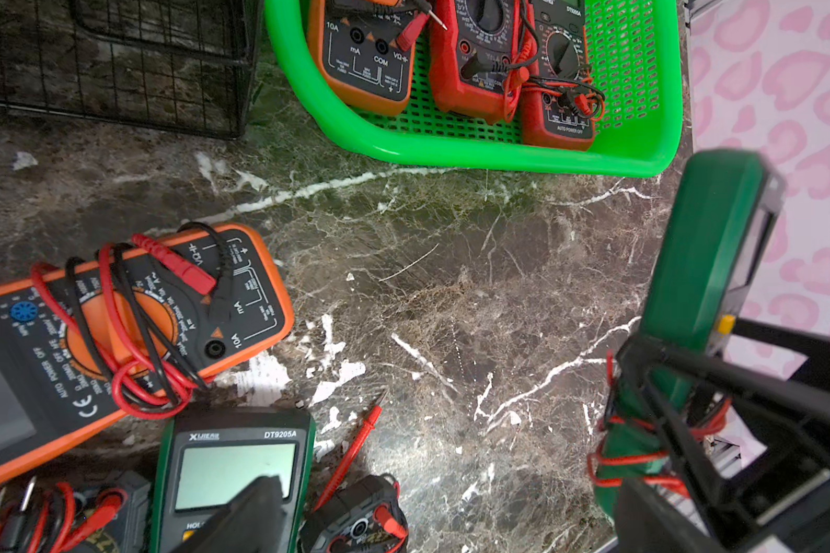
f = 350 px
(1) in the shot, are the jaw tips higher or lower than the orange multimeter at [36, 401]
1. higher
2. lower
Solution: 2.
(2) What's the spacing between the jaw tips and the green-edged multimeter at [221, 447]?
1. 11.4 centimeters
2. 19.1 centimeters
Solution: 2.
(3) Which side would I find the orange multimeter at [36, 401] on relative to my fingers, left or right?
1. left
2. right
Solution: 1.
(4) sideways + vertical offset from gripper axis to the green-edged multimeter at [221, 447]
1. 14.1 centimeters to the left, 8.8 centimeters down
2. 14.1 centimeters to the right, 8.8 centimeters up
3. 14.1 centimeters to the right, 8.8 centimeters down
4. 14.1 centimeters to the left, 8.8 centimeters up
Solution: 1.
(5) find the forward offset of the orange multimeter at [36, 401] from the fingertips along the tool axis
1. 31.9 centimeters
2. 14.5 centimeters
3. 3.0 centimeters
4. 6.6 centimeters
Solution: 4.
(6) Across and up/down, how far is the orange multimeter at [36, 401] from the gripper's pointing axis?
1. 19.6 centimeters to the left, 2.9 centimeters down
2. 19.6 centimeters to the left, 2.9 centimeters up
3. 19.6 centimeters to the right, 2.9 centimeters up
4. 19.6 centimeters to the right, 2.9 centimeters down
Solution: 1.
